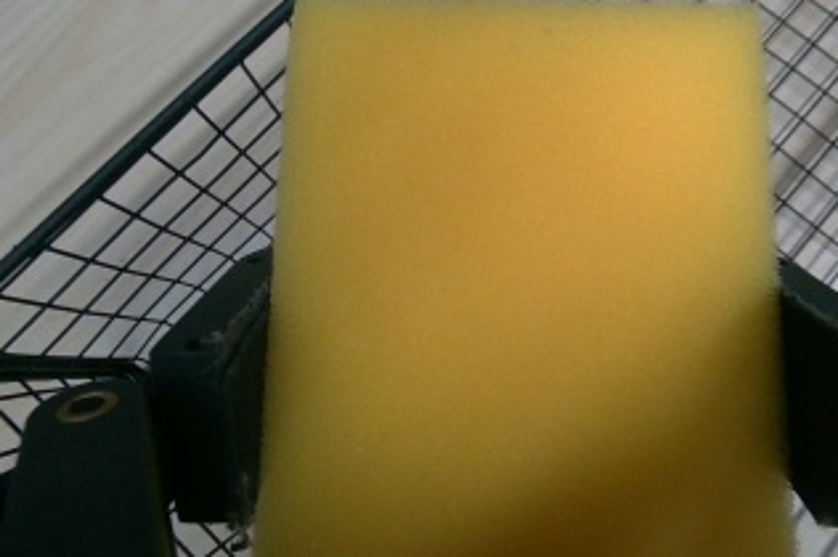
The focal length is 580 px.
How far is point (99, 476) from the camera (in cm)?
5.3
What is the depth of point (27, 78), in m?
0.19
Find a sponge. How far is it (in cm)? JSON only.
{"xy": [518, 279], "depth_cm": 7.3}
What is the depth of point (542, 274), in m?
0.07
